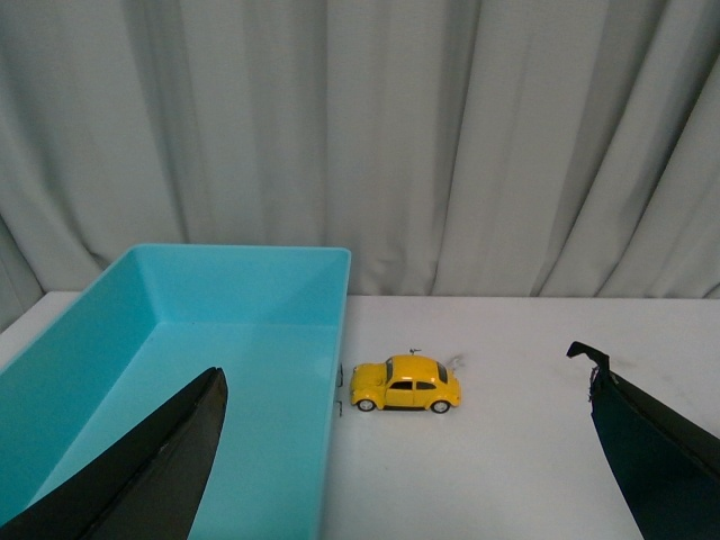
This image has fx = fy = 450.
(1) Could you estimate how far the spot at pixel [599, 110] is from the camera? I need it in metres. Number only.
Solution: 0.456
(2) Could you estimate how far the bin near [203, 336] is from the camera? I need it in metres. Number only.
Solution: 0.514
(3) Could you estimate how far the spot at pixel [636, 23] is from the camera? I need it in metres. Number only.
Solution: 0.416
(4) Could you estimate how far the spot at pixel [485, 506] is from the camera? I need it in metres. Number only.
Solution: 0.349
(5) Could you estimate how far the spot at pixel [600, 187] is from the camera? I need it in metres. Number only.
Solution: 0.485
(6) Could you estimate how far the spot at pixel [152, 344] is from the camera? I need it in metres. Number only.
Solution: 0.502
